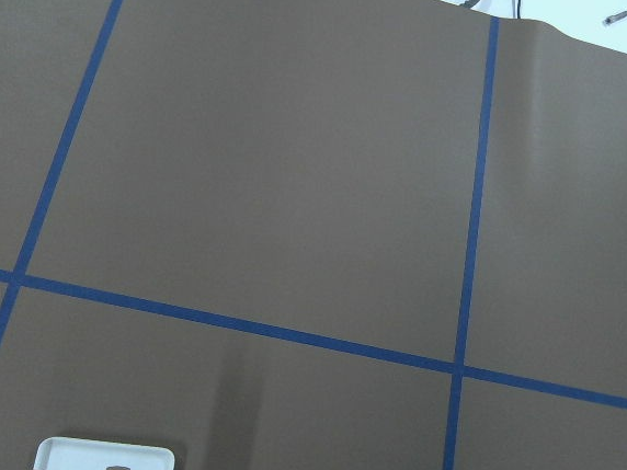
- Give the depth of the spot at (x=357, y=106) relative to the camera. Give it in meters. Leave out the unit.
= 0.526
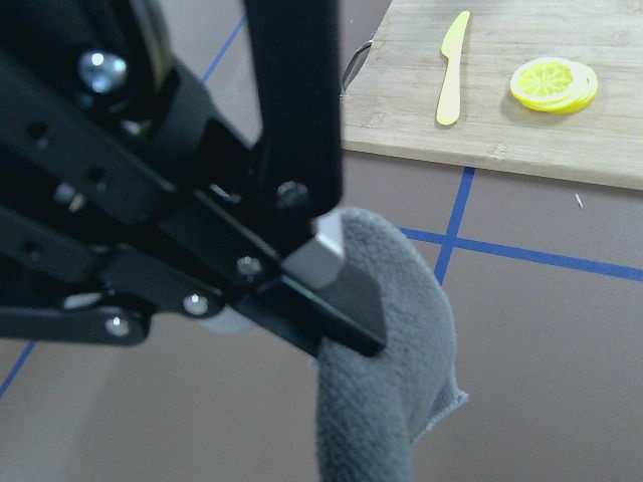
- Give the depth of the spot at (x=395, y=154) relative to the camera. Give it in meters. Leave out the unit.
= 0.474
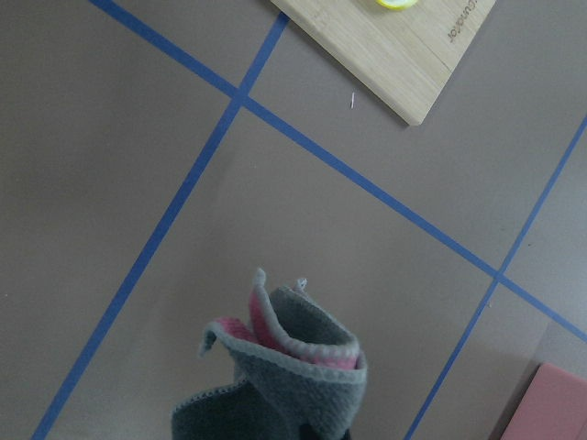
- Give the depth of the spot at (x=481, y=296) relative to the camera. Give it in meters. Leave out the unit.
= 0.535
